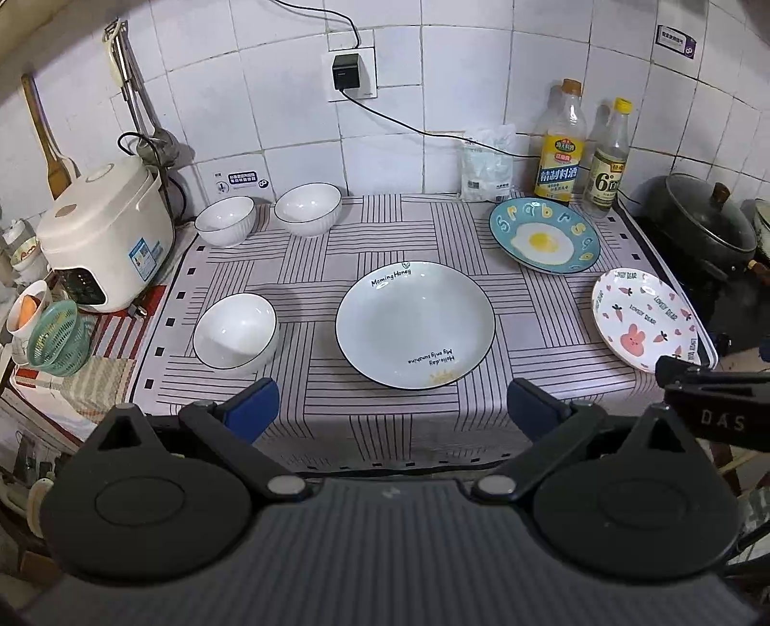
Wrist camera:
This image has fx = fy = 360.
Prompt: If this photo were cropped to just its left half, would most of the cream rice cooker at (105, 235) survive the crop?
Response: Yes.

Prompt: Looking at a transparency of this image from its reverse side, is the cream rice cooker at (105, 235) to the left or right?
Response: Right.

